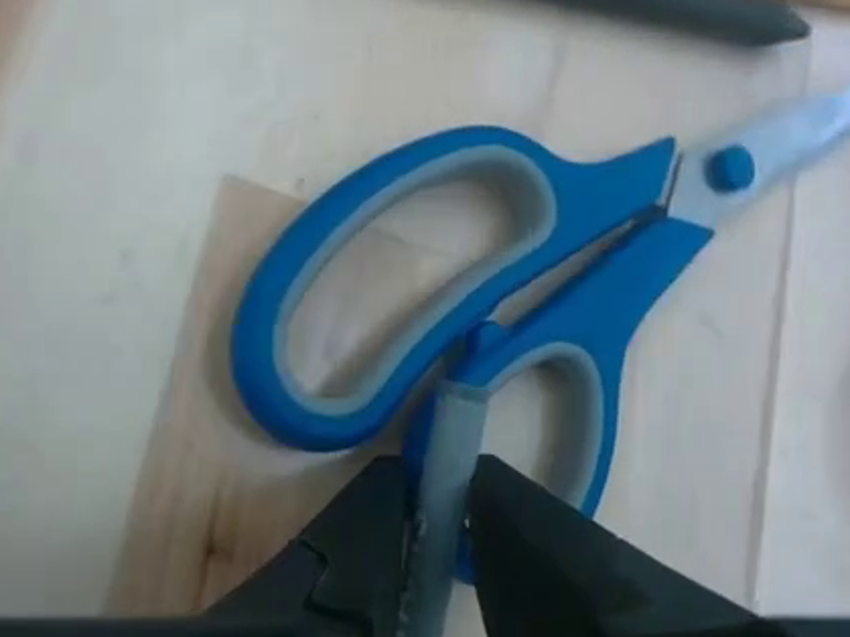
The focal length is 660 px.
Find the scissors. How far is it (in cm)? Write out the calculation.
Location: (646, 199)
Edges: (344, 178), (620, 382)
Apparent span = √((620 - 344)² + (382 - 178)²) = 343 px
True span ≈ 6.3 cm
Distance = focal length × true span / apparent span = 660 × 6.3 / 343 = 12.1 cm
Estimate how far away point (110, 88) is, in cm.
10.3
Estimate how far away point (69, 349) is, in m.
0.10
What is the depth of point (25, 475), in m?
0.09
